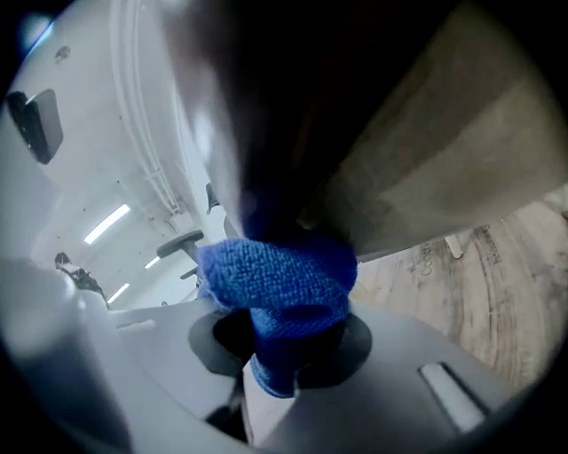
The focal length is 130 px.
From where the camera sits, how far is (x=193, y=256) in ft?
1.800

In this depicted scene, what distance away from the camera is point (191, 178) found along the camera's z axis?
191.2 centimetres

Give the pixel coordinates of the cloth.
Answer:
[284,285]

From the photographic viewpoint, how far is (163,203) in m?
2.568

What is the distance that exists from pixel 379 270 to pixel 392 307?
211 mm

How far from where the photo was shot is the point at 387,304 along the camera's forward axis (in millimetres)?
340

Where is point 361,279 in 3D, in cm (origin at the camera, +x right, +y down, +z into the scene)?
(36.9, 26.6, 55.8)

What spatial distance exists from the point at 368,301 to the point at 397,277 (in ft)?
0.460

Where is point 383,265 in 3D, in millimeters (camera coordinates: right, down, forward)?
(442, 185, 499)

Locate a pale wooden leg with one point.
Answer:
(444,169)

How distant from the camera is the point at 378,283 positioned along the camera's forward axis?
45.0 cm

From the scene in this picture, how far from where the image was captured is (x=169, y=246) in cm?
50.3

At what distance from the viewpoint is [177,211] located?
3143mm

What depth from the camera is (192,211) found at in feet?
12.171

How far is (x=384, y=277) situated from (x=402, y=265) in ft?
0.276
